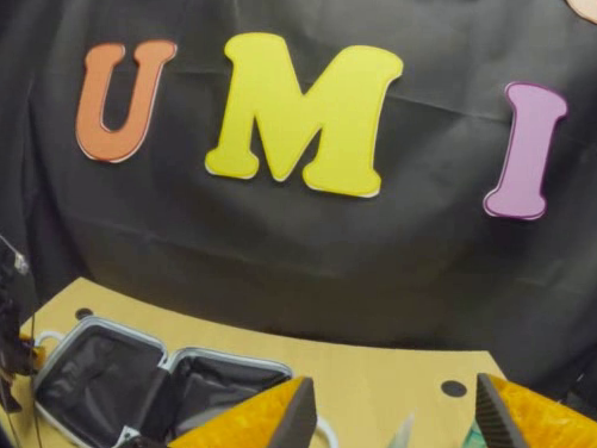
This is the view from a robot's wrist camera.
Question: Which sits further from the lens, the slim bluish tube at (396,447) or the spot at pixel (471,33)?
1) the spot at pixel (471,33)
2) the slim bluish tube at (396,447)
Answer: 1) the spot at pixel (471,33)

Question: How far does the camera sit from the spot at pixel (467,125)?
1) 641 mm
2) 428 mm
Answer: 1) 641 mm

Question: What is the distance between the camera and the spot at pixel (283,47)?
1) 680 mm
2) 1090 mm
Answer: 1) 680 mm

Question: distance camera the spot at pixel (286,1)
1) 354 mm
2) 657 mm
Answer: 2) 657 mm

Question: Report the depth value at the spot at pixel (292,7).
1) 1038 mm
2) 659 mm
3) 1636 mm
Answer: 2) 659 mm

Question: Need depth of the spot at pixel (199,69) from the camera.
1) 216 mm
2) 398 mm
3) 733 mm
Answer: 3) 733 mm

